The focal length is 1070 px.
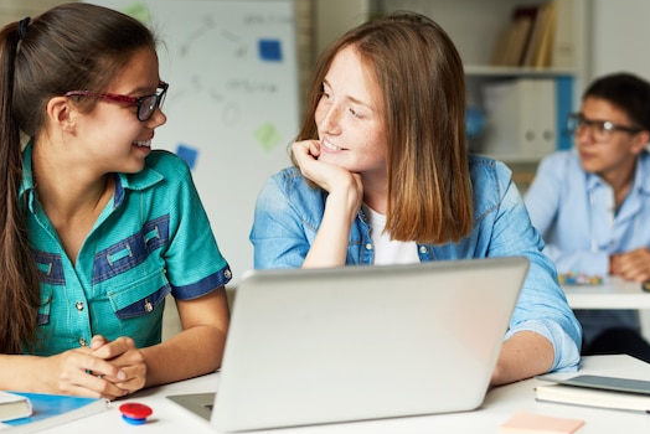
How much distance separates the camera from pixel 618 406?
1.42 metres

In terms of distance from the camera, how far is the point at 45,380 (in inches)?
59.1

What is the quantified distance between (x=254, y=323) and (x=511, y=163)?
4431mm

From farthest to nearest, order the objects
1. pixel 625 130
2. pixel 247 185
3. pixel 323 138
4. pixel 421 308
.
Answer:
1. pixel 247 185
2. pixel 625 130
3. pixel 323 138
4. pixel 421 308

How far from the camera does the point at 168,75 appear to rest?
4318 millimetres

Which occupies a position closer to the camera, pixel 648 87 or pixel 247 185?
pixel 648 87

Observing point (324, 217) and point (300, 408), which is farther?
point (324, 217)

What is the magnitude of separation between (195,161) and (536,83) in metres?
1.87

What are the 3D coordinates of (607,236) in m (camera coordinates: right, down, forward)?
(0.90, 0.06, 3.43)

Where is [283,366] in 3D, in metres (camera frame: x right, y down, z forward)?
(-0.05, 0.17, 1.24)

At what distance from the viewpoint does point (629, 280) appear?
2974mm

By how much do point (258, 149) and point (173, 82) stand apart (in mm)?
455

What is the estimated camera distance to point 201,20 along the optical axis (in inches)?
175

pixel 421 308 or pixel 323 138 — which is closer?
pixel 421 308

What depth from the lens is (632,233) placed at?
3.47 metres

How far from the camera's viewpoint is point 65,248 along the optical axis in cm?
177

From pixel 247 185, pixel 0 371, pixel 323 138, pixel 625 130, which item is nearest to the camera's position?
pixel 0 371

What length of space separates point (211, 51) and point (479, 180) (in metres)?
2.75

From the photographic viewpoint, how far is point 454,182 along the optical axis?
71.2 inches

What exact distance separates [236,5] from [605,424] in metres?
3.42

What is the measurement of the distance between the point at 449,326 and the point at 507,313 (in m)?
0.09

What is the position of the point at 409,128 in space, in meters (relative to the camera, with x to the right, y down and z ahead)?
(0.14, -0.15, 1.75)

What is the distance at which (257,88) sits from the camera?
4.52 meters
